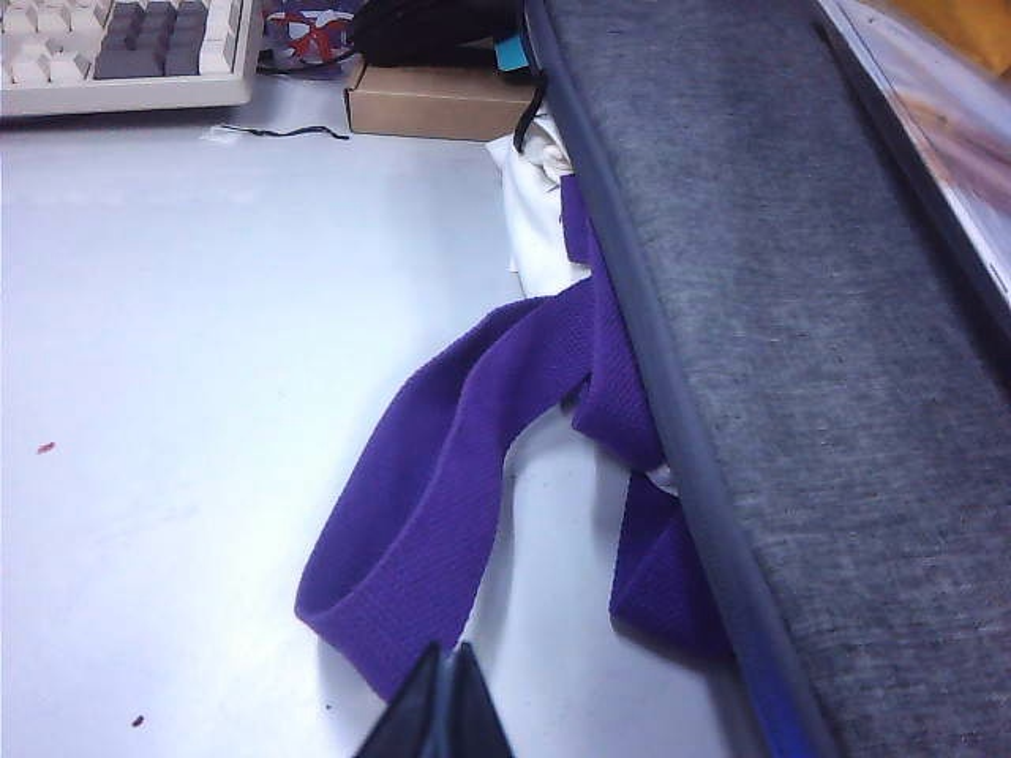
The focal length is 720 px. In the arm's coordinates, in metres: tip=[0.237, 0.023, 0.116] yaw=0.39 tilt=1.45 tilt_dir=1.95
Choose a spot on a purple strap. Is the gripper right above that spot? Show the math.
Purple strap: at (460, 476)
Where the gripper would land: below the picture
Gap right in the picture: about -0.007 m
Gap up in the picture: about 0.100 m
Picture right, in the arm's axes = (cos(yaw), sin(yaw)) = (cos(0.39), sin(0.39)) = (0.925, 0.380)
Picture up, in the arm's axes = (-sin(yaw), cos(yaw)) = (-0.380, 0.925)
Move = gap right * picture right + gap up * picture up = -0.007 * (0.925, 0.380) + 0.100 * (-0.380, 0.925) = (-0.044, 0.090) m
Goal = tip + move = (0.237, 0.023) + (-0.044, 0.090) = (0.193, 0.113) m
Length of the move = sqrt((-0.044)^2 + 0.090^2) = 0.100 m
Lined up (within 0.02 m)? 0.100 >= 0.02, so no
